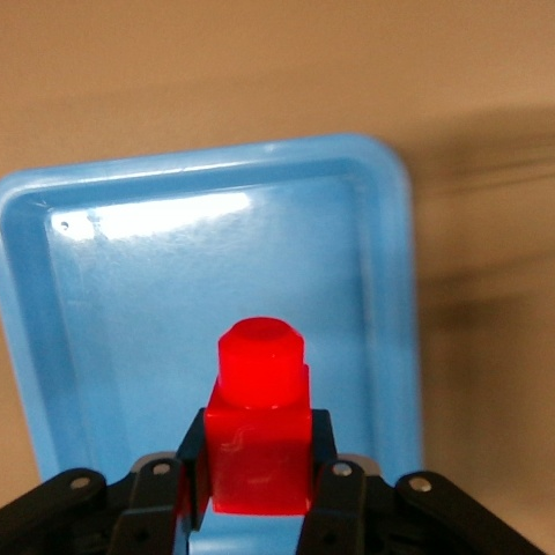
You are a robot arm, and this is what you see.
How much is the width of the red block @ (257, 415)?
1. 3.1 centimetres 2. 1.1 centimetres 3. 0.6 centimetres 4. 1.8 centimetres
1
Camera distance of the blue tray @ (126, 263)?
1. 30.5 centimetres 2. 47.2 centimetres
1
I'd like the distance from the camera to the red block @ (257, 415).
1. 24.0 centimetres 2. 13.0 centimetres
2
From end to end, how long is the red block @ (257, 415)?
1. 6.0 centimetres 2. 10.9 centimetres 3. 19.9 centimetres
1
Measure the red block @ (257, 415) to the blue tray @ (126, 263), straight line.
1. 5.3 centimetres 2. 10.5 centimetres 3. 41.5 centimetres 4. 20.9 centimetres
4
